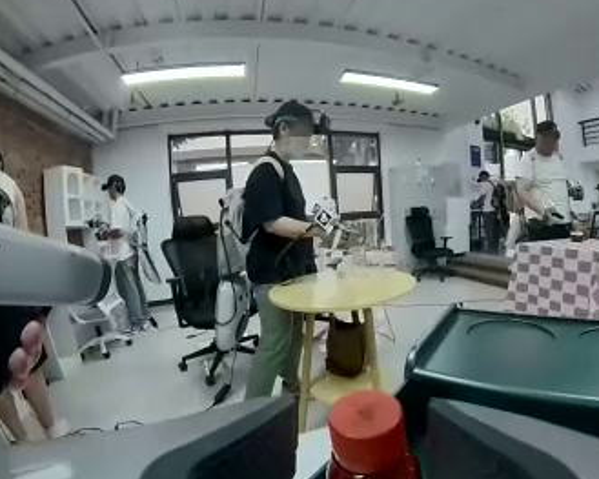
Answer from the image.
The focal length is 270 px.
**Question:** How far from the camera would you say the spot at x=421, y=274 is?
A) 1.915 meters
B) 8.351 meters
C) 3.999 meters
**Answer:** C)

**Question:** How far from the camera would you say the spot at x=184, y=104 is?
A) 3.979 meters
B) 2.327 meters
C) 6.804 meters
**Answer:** A)

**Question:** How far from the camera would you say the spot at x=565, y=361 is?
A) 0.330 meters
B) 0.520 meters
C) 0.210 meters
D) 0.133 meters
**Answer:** D)

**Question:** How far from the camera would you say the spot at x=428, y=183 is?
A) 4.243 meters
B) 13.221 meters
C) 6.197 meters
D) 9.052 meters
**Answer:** A)

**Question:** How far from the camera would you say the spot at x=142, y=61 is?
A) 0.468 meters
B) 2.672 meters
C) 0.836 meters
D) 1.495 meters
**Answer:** B)

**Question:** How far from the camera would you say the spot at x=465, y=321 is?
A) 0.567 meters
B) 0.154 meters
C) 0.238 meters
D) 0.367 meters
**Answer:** C)

